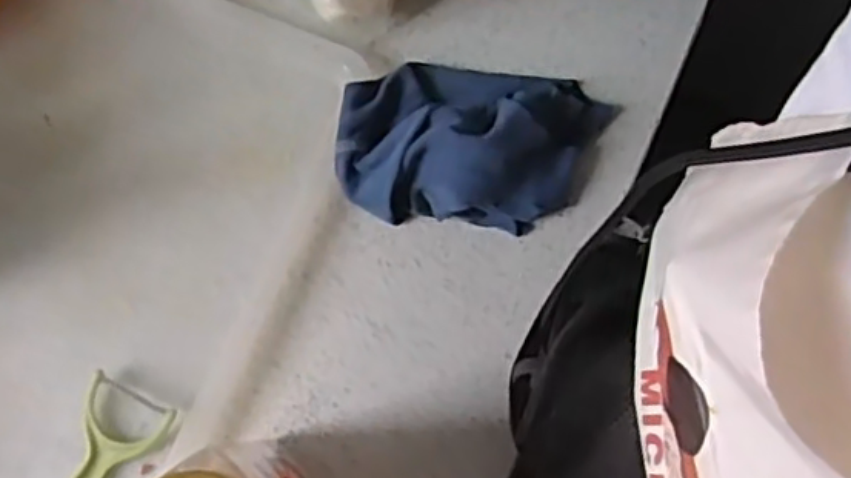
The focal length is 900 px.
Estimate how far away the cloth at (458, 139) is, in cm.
60.1
